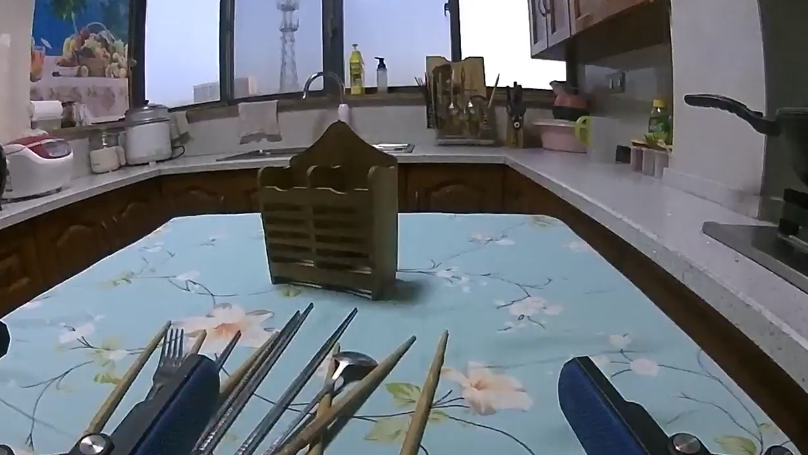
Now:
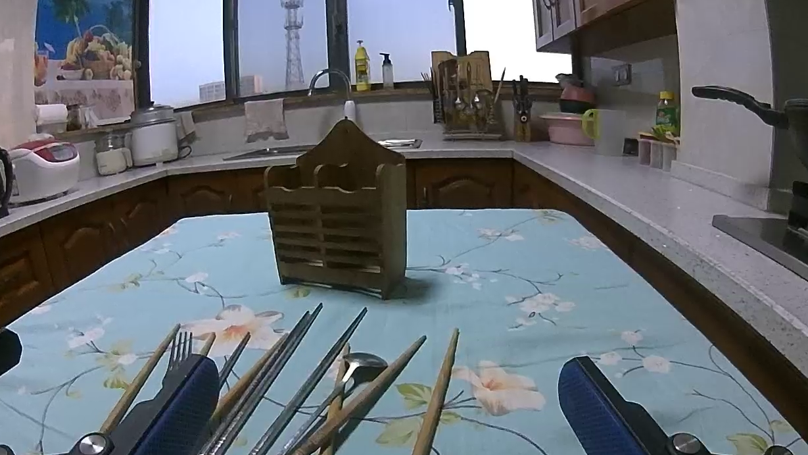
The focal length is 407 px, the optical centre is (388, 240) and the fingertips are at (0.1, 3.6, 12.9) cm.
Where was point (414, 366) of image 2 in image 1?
[404, 366]
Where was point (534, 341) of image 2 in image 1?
[522, 343]
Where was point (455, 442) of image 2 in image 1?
[443, 440]
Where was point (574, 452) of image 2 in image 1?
[562, 451]
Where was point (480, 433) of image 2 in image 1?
[467, 432]
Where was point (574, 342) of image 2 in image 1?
[563, 344]
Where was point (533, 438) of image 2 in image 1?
[521, 438]
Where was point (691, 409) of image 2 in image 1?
[679, 411]
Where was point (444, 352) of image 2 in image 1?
[433, 353]
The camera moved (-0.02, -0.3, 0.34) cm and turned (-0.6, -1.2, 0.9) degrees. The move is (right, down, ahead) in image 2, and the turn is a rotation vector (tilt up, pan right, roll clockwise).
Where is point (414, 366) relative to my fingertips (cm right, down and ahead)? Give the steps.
Same point in image 1: (404, 366)
Lens distortion: small
With the camera's turn undone = (404, 366) rotated by (0.6, 1.2, -0.9) degrees = (414, 361)
Parallax in y = 361 - 366 = -5 px, too small to triangulate
Estimated depth ≈ 30.5 cm
Right of the camera ≈ 2.1 cm
Down from the camera ≈ 9.8 cm
Offset = (right, down, depth) - fingertips = (2.1, 9.8, 30.5) - (0.1, 3.6, 12.9) = (2.0, 6.2, 17.6) cm
Between the fingers? no
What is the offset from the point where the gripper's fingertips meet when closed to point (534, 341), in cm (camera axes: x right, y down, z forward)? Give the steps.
Same point in image 1: (522, 343)
Lens distortion: small
With the camera's turn undone = (522, 343) rotated by (0.6, 1.2, -0.9) degrees = (533, 337)
Parallax in y = 337 - 341 = -4 px, too small to triangulate
Estimated depth ≈ 32.4 cm
Right of the camera ≈ 12.5 cm
Down from the camera ≈ 8.6 cm
Offset = (right, down, depth) - fingertips = (12.5, 8.6, 32.4) - (0.1, 3.6, 12.9) = (12.4, 5.0, 19.5) cm
Between the fingers? no
